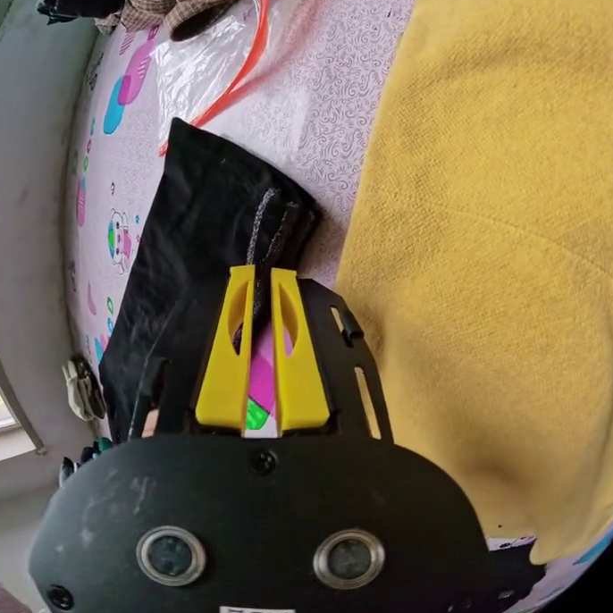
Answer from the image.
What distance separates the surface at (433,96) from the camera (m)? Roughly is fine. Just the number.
0.12
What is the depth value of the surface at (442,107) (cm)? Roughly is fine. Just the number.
12
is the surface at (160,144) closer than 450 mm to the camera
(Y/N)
Y
